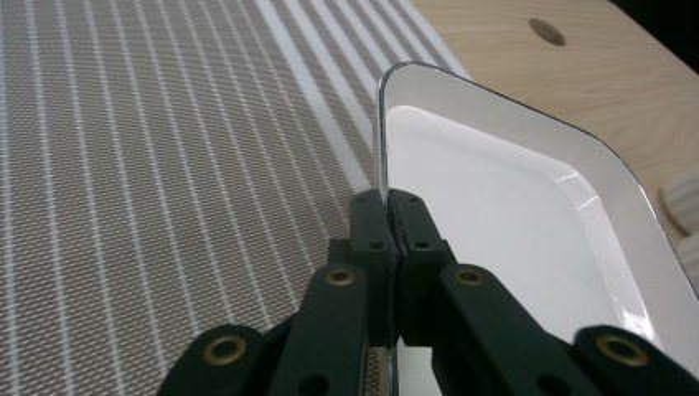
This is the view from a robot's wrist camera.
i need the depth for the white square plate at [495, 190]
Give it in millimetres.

165

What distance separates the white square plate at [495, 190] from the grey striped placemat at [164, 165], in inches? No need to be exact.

6

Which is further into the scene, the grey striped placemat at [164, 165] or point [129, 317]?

grey striped placemat at [164, 165]

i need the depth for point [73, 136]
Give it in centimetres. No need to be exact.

16

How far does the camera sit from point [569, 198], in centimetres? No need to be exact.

18

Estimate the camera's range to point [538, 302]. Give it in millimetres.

150

